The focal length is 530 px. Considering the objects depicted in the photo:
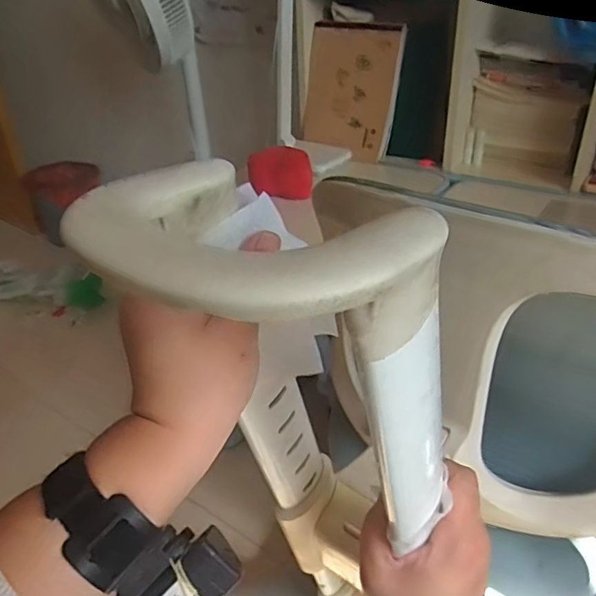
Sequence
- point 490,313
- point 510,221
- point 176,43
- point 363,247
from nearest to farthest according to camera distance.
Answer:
point 363,247, point 510,221, point 490,313, point 176,43

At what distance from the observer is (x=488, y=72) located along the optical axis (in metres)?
1.002

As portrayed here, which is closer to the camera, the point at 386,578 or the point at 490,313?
the point at 386,578

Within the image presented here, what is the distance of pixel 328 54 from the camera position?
109.6 centimetres

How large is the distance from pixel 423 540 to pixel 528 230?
210 mm

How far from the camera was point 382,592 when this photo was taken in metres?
0.323

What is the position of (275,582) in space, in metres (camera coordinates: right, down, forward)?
(-0.037, 0.464, 0.869)

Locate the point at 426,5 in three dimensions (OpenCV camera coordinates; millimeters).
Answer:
(243, -552, 1007)

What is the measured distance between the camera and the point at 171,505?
0.855ft

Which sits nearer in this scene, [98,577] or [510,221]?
[98,577]

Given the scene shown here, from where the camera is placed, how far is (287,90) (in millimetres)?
1090

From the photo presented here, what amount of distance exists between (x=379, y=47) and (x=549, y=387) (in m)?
0.789

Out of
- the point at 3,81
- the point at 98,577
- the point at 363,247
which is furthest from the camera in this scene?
the point at 3,81

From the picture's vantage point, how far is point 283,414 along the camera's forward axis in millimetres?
368

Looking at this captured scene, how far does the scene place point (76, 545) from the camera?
0.239m

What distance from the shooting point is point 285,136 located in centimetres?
112.1

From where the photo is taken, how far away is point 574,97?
95.2 centimetres

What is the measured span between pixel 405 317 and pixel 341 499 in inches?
12.81

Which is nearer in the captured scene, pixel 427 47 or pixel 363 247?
pixel 363 247

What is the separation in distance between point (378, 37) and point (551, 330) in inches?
30.80

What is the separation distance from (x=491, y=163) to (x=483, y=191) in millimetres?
157

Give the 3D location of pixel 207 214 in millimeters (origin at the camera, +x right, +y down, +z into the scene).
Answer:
(-43, -39, 252)

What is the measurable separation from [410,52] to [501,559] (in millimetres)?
909
